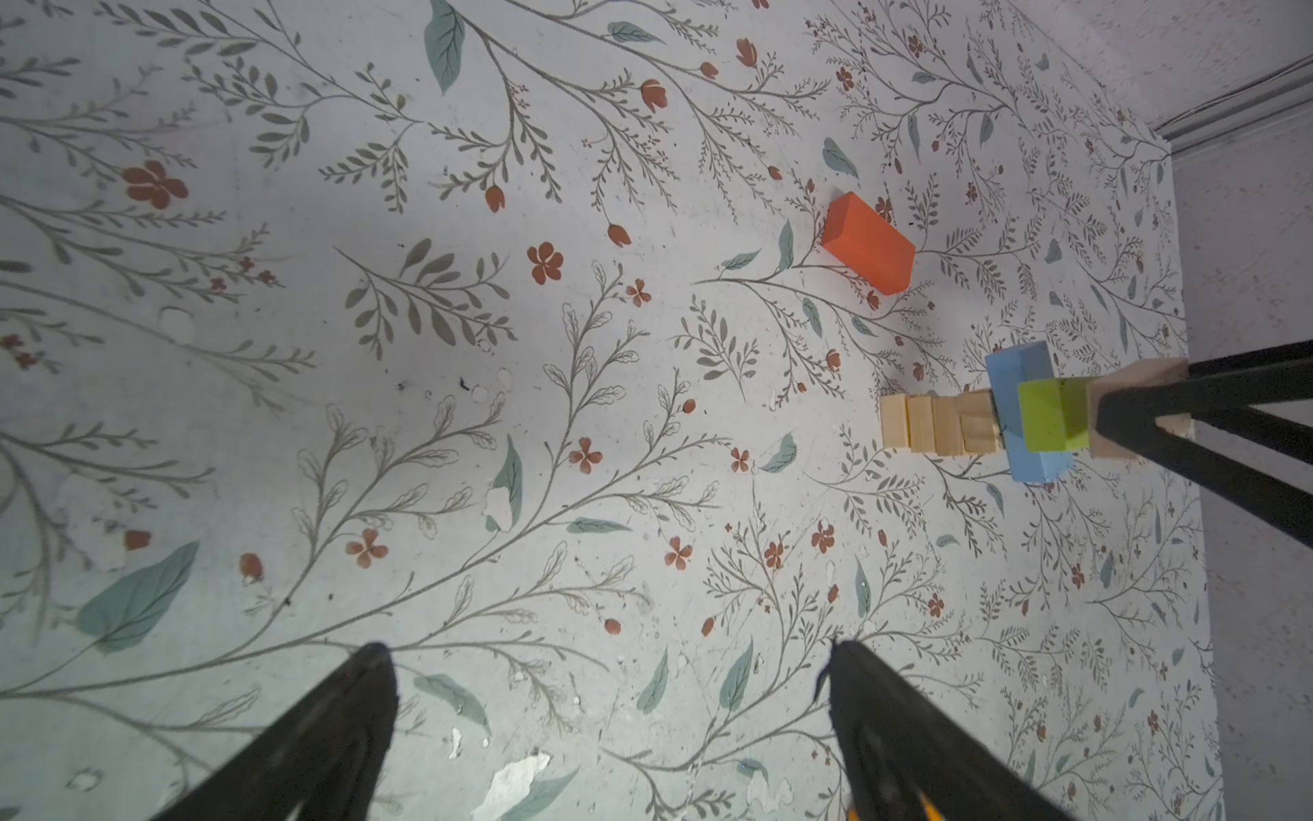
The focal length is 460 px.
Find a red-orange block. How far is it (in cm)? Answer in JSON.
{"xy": [859, 237], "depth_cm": 26.6}
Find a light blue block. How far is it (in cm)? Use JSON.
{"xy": [1023, 363], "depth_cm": 21.8}
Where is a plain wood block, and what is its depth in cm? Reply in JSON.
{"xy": [891, 403], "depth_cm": 27.7}
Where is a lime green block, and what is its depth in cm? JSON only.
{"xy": [1055, 417], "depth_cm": 19.9}
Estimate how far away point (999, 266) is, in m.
0.35
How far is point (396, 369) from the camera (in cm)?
17.2
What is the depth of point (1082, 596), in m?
0.36
